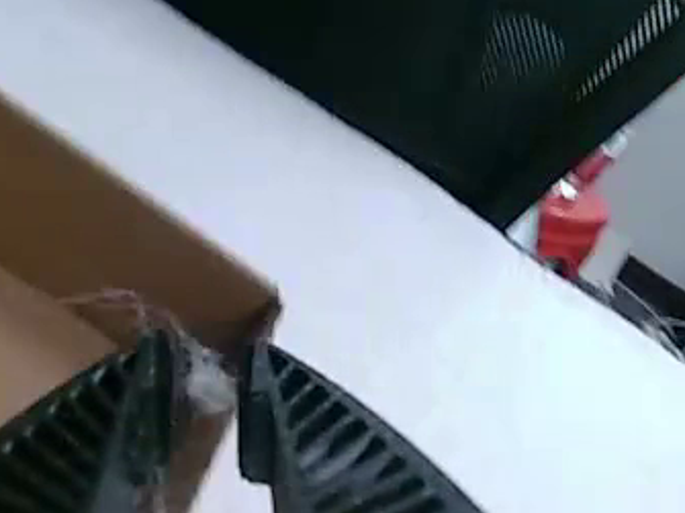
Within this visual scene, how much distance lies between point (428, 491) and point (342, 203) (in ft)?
1.249

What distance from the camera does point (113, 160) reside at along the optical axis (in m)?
0.396

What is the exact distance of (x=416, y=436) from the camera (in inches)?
14.56

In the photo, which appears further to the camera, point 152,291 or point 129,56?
point 129,56

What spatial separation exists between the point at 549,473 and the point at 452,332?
3.10 inches

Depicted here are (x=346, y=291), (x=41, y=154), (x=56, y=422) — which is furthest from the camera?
(x=346, y=291)

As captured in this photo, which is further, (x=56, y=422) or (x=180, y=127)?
(x=180, y=127)

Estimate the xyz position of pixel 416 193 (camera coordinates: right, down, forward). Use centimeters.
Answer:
(4.2, -3.6, 53.4)

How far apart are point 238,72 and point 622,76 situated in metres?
0.223

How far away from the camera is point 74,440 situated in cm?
10.9

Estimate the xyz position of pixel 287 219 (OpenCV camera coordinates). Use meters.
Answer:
(-0.026, -0.018, 0.439)

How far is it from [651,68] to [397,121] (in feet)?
0.572

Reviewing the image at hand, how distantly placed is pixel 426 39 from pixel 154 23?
0.180 m

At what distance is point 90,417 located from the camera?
0.115 metres

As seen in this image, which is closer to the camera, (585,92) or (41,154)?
(41,154)

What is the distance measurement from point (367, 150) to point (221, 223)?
0.517 feet

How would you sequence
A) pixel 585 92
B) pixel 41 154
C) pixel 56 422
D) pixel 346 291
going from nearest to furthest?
pixel 56 422
pixel 41 154
pixel 346 291
pixel 585 92

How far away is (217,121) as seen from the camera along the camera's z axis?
0.474 meters

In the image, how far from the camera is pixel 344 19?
61.2 cm

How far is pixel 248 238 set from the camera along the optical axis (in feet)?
1.343

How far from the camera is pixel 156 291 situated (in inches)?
11.49

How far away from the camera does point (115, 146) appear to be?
40.6 centimetres

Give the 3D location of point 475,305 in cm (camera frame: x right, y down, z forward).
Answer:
(6.7, 2.5, 47.4)
